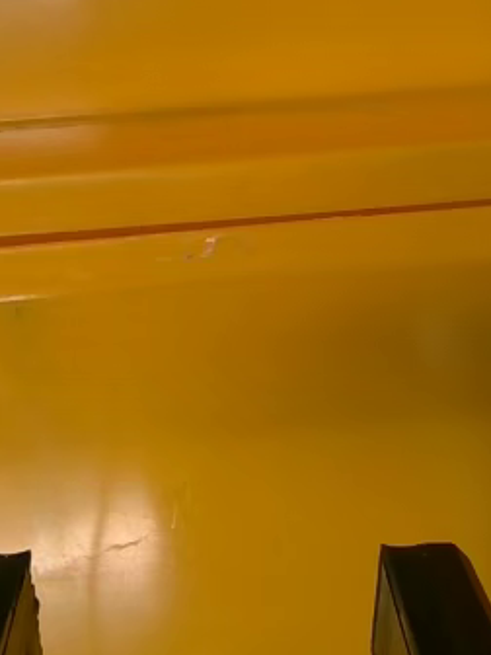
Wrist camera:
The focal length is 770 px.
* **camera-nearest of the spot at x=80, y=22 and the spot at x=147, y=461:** spot at x=80, y=22
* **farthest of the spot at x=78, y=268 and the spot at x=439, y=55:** spot at x=439, y=55
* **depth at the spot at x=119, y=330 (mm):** 267
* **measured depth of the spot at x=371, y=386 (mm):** 282
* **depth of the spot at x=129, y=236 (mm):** 191
